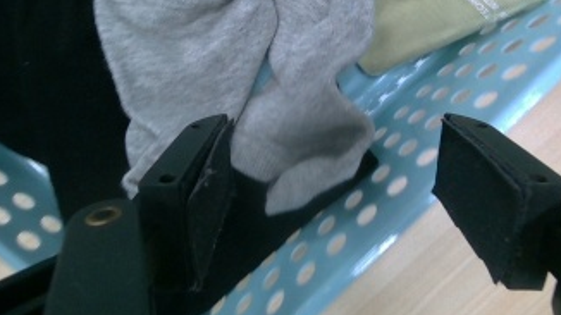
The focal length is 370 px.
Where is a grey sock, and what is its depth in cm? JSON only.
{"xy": [186, 12], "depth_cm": 14.9}
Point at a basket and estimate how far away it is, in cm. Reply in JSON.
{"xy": [482, 80], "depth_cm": 14.6}
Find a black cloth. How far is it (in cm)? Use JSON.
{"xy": [24, 86], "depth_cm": 15.8}
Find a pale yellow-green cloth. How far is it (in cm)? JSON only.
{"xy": [427, 16], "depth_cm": 17.6}
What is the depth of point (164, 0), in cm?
14.3
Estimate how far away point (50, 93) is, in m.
0.161
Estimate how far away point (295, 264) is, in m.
0.141
